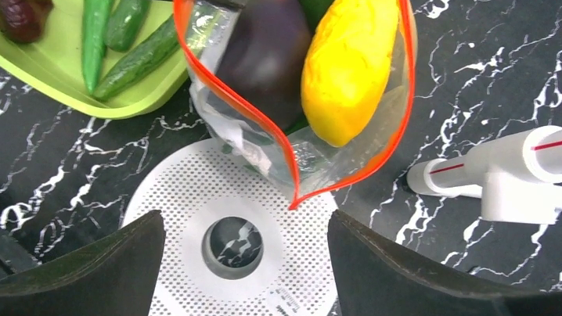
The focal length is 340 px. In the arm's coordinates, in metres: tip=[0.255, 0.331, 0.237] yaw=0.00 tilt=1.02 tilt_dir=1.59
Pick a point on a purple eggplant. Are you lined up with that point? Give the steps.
Purple eggplant: pixel (265, 52)
Spot straight below the gripper: (242, 217)
Offset right in the image ~ 0.016 m
Offset up in the image ~ 0.087 m
Image right, in the arm's axes = (cos(yaw), sin(yaw)) = (cos(0.00), sin(0.00)) = (1.000, 0.000)
Image up, in the arm's axes = (-sin(yaw), cos(yaw)) = (0.000, 1.000)
Move = offset right * image right + offset up * image up = 0.016 * (1.000, 0.000) + 0.087 * (0.000, 1.000) = (0.016, 0.087) m
Goal = tip + move = (0.255, 0.331) + (0.016, 0.087) = (0.271, 0.418) m
Length of the move = sqrt(0.016**2 + 0.087**2) = 0.088 m
Lined up (within 0.02 m)? 0.088 >= 0.02, so no
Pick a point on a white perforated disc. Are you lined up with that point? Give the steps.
White perforated disc: pixel (176, 194)
Spot straight below the gripper: (242, 217)
Offset right in the image ~ -0.059 m
Offset up in the image ~ 0.021 m
Image right, in the arm's axes = (cos(yaw), sin(yaw)) = (cos(0.00), sin(0.00)) = (1.000, 0.000)
Image up, in the arm's axes = (-sin(yaw), cos(yaw)) = (0.000, 1.000)
Move = offset right * image right + offset up * image up = -0.059 * (1.000, 0.000) + 0.021 * (0.000, 1.000) = (-0.059, 0.021) m
Goal = tip + move = (0.255, 0.331) + (-0.059, 0.021) = (0.196, 0.352) m
Length of the move = sqrt((-0.059)**2 + 0.021**2) = 0.063 m
Lined up (within 0.02 m)? 0.063 >= 0.02, so no
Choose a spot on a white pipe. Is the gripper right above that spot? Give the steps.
White pipe: pixel (513, 166)
Spot straight below the gripper: (242, 217)
Offset right in the image ~ 0.168 m
Offset up in the image ~ 0.028 m
Image right, in the arm's axes = (cos(yaw), sin(yaw)) = (cos(0.00), sin(0.00)) = (1.000, 0.000)
Image up, in the arm's axes = (-sin(yaw), cos(yaw)) = (0.000, 1.000)
Move = offset right * image right + offset up * image up = 0.168 * (1.000, 0.000) + 0.028 * (0.000, 1.000) = (0.168, 0.028) m
Goal = tip + move = (0.255, 0.331) + (0.168, 0.028) = (0.423, 0.359) m
Length of the move = sqrt(0.168**2 + 0.028**2) = 0.170 m
Lined up (within 0.02 m)? 0.170 >= 0.02, so no
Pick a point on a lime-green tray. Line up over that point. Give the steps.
Lime-green tray: pixel (153, 99)
Spot straight below the gripper: (242, 217)
Offset right in the image ~ -0.078 m
Offset up in the image ~ 0.103 m
Image right, in the arm's axes = (cos(yaw), sin(yaw)) = (cos(0.00), sin(0.00)) = (1.000, 0.000)
Image up, in the arm's axes = (-sin(yaw), cos(yaw)) = (0.000, 1.000)
Move = offset right * image right + offset up * image up = -0.078 * (1.000, 0.000) + 0.103 * (0.000, 1.000) = (-0.078, 0.103) m
Goal = tip + move = (0.255, 0.331) + (-0.078, 0.103) = (0.177, 0.434) m
Length of the move = sqrt((-0.078)**2 + 0.103**2) = 0.129 m
Lined up to begin with (within 0.02 m)? 0.129 >= 0.02, so no
